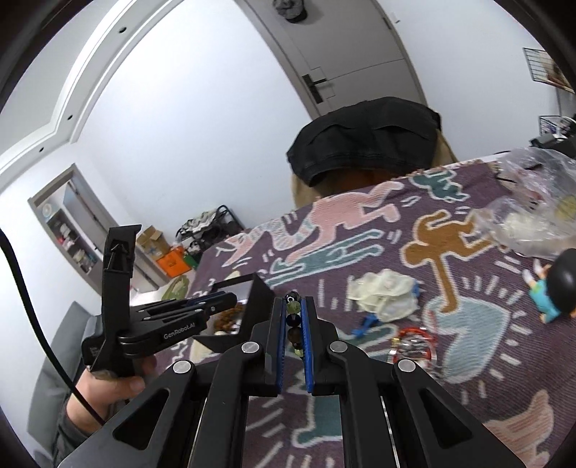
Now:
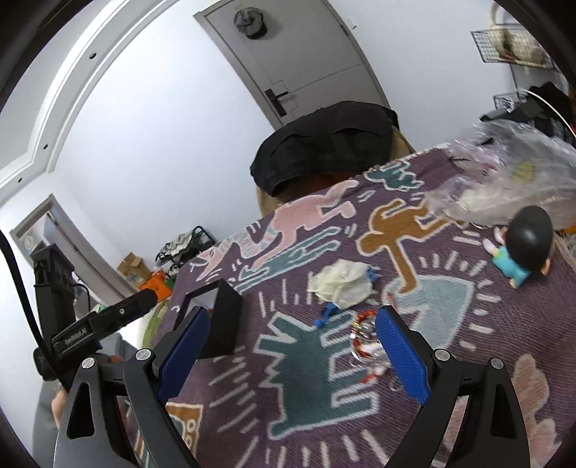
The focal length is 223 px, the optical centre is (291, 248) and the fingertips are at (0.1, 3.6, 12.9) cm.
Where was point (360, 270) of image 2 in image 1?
[407, 285]
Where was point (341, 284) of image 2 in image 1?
[387, 296]
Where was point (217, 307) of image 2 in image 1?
[249, 303]
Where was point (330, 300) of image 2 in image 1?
[372, 311]
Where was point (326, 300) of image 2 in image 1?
[367, 310]
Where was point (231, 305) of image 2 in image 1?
[263, 300]
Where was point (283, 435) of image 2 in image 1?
[309, 443]
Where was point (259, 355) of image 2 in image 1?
[290, 359]
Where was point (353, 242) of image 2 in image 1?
[397, 250]
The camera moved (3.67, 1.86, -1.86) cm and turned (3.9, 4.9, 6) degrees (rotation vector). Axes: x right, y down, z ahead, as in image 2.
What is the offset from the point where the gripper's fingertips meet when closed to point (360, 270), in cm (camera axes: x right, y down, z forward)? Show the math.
Match in image 1: (407, 285)
Lens distortion: too large to triangulate
Depth ≈ 25.9 cm
Right of the camera ≈ 8.3 cm
Down from the camera ≈ 2.7 cm
From the fingertips = (right, down, depth) − fingertips = (8.3, 2.7, 25.9) − (0.1, 3.6, 12.9) = (8.2, -0.9, 13.0) cm
Would the fingertips close on that exact spot? no
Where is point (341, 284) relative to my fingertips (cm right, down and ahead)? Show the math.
Match in image 1: (387, 296)
Lens distortion: too large to triangulate
Depth ≈ 26.5 cm
Right of the camera ≈ 6.2 cm
Down from the camera ≈ 4.4 cm
From the fingertips = (right, down, depth) − fingertips = (6.2, 4.4, 26.5) − (0.1, 3.6, 12.9) = (6.1, 0.8, 13.6) cm
Would the fingertips close on that exact spot? no
